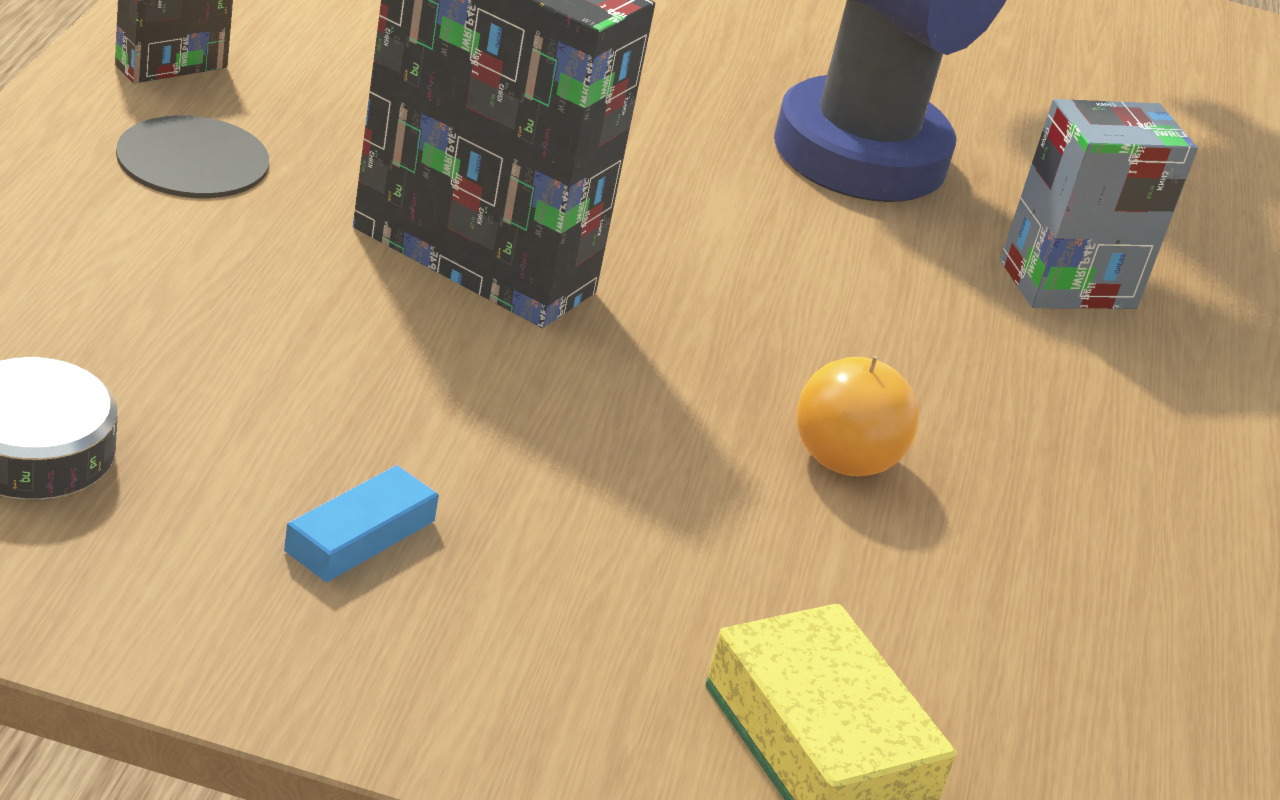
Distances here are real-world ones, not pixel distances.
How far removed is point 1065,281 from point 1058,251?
0.03 metres

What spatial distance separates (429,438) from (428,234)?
178mm

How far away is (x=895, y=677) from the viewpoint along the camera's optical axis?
1.07 metres

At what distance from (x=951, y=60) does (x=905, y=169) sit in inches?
10.17

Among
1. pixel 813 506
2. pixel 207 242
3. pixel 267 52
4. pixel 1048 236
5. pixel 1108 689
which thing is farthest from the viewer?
pixel 267 52

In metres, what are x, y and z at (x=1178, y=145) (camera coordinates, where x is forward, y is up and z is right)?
(1.407, 0.163, 0.346)

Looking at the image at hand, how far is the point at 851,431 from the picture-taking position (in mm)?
1229

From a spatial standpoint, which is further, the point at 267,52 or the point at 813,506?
the point at 267,52

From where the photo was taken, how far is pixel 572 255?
1321mm

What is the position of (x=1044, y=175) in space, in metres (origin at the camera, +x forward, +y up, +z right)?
(1.441, 0.148, 0.266)

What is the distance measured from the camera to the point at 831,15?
1775mm

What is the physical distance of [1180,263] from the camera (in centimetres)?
154.7

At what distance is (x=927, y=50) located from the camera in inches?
59.10

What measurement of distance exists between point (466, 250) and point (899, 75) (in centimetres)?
35.5

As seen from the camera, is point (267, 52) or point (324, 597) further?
point (267, 52)

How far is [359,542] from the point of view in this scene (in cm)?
111.6

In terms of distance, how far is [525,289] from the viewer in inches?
52.25
